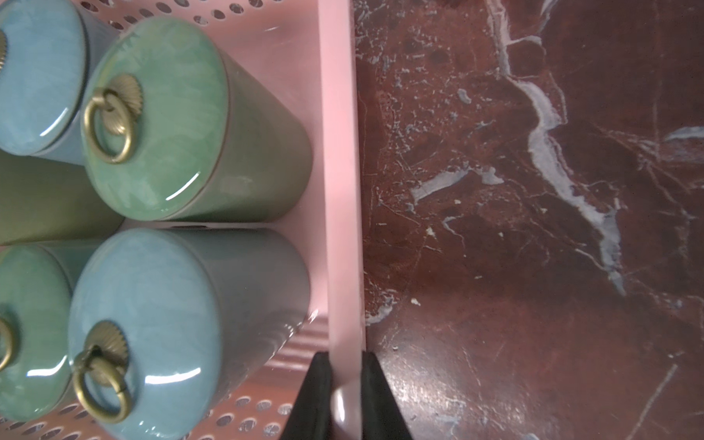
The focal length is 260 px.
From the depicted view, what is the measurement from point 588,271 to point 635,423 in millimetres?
69

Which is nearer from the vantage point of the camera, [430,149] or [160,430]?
[160,430]

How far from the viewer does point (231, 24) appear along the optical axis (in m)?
0.178

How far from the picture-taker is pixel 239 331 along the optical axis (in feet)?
0.345

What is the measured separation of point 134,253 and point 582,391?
0.715ft

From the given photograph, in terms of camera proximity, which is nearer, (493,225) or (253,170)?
(253,170)

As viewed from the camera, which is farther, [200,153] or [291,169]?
[291,169]

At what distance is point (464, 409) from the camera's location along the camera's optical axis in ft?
0.503

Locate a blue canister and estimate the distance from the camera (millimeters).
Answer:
[145,329], 93 millimeters

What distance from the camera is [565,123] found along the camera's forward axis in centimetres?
14.3

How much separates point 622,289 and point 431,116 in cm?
12.8

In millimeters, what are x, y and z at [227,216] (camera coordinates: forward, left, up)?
(131, 63, 2)

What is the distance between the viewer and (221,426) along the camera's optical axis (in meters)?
0.144

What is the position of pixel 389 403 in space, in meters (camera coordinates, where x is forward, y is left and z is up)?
(0.070, -0.009, -0.045)

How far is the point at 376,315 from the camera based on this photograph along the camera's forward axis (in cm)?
16.6

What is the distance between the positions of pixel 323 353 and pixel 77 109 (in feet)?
0.510

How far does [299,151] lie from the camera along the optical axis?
0.157m

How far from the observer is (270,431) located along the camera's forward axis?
14.1cm
